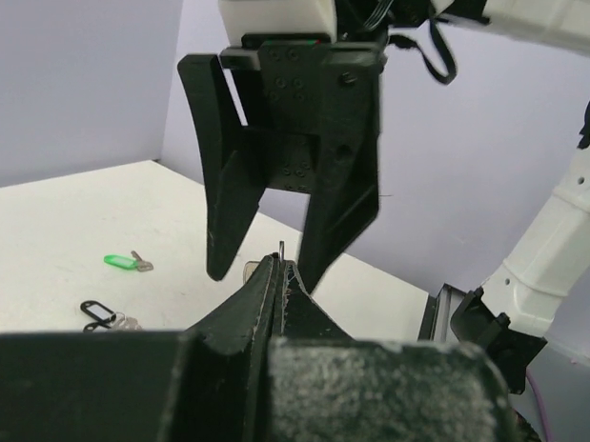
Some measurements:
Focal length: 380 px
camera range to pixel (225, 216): 204 millimetres
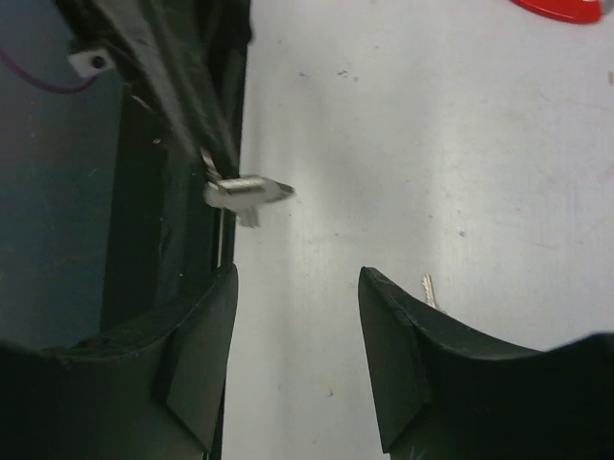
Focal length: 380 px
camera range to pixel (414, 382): 75 millimetres
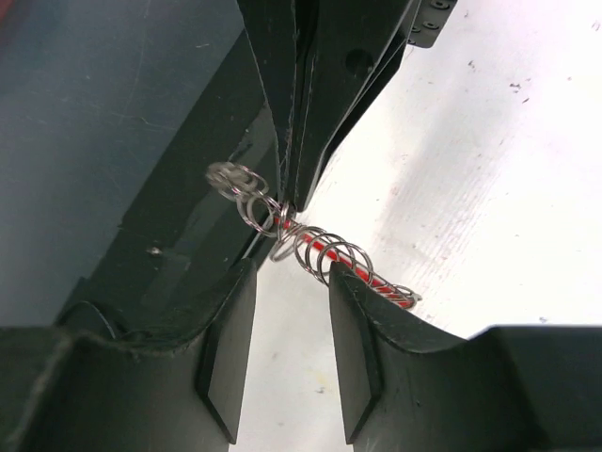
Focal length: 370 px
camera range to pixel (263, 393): 330 millimetres
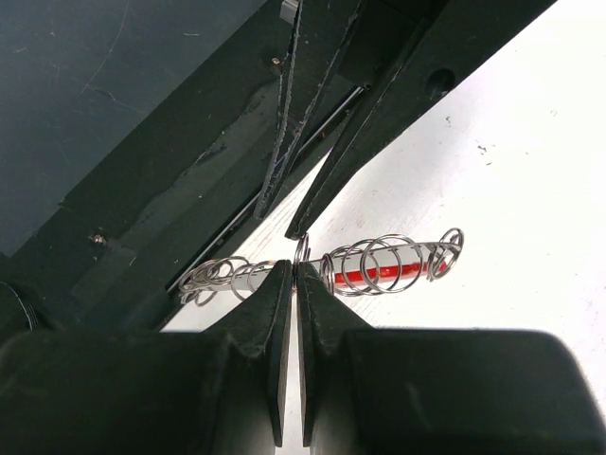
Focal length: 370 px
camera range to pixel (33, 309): 328 millimetres
